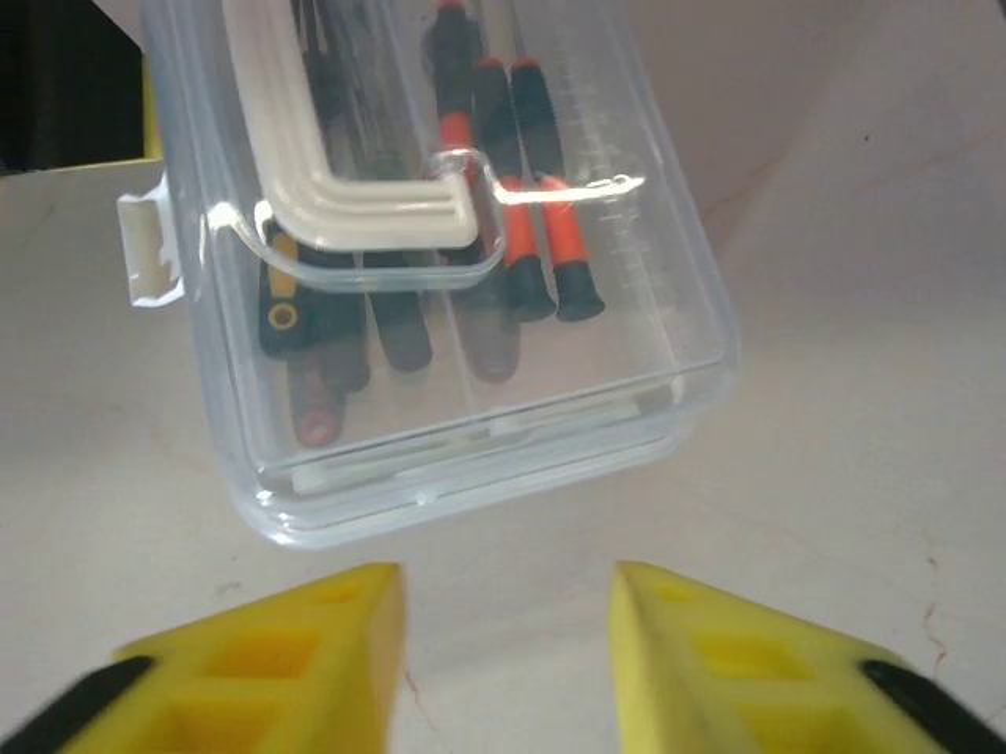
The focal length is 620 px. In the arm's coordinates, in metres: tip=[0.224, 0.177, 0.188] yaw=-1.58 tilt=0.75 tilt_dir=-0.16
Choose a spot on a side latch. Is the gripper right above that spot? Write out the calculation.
Side latch: at (150, 253)
Spot straight below the gripper: (446, 566)
Gap right in the image ≈ -0.126 m
Gap up in the image ≈ 0.121 m
Image right, in the arm's axes = (cos(yaw), sin(yaw)) = (cos(-1.58), sin(-1.58)) = (-0.009, -1.000)
Image up, in the arm's axes = (-sin(yaw), cos(yaw)) = (1.000, -0.009)
Move = gap right × image right + gap up × image up = -0.126 × (-0.009, -1.000) + 0.121 × (1.000, -0.009) = (0.122, 0.125) m
Goal = tip + move = (0.224, 0.177) + (0.122, 0.125) = (0.346, 0.302) m
Distance to move = √(0.122² + 0.125²) = 0.175 m
Lined up (within 0.02 m)? 0.175 ≥ 0.02, so no
